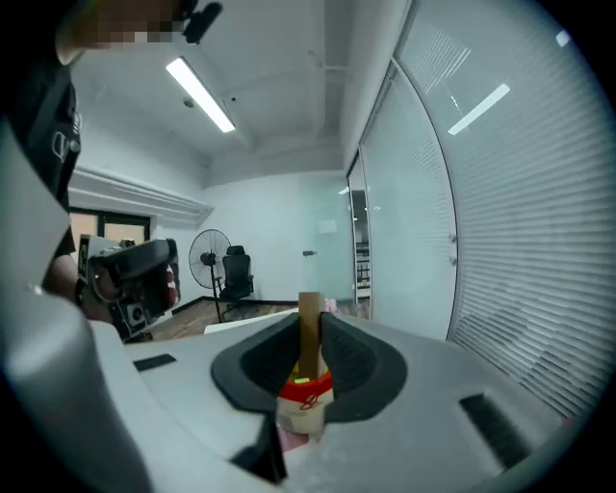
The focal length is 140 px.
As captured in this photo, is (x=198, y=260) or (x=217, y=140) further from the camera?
(x=217, y=140)

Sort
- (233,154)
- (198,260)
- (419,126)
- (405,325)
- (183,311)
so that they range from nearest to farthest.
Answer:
(419,126)
(405,325)
(198,260)
(183,311)
(233,154)

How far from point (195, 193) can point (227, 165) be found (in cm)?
91.1

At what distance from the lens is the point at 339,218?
2.429 meters

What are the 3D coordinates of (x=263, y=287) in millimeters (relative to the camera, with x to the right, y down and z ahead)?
(-881, 855, 2608)

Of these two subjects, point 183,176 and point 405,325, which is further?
point 183,176

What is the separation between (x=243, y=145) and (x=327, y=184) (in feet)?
6.032

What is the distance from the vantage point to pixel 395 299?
1046mm

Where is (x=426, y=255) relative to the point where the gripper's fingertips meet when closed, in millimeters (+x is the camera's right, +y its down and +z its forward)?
(665, 22, 576)

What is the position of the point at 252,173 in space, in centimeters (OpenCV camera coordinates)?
(-112.5, -135.3, 259.3)

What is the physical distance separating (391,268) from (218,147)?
145.17 inches

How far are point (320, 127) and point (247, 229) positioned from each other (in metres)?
2.306

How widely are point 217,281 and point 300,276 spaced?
1502mm

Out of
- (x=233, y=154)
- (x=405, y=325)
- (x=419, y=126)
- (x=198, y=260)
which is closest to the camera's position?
(x=419, y=126)

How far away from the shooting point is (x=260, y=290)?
261.6 cm

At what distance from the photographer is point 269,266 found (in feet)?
8.454

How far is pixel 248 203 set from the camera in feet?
8.548

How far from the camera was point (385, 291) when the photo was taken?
1.233 metres

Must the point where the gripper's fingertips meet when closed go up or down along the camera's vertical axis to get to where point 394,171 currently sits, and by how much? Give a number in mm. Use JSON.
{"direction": "up", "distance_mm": 584}

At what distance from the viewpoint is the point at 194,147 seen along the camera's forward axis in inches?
87.21

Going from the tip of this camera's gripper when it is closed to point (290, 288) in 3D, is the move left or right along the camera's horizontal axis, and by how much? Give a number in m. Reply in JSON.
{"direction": "left", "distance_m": 0.348}

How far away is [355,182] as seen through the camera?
241.1 cm

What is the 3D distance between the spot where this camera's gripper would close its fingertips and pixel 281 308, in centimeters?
263.6

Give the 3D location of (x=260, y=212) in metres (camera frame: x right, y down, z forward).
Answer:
(-0.916, -0.559, 2.578)

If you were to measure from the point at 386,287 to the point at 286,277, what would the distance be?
175.9cm

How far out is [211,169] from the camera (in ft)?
8.855

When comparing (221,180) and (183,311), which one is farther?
(221,180)
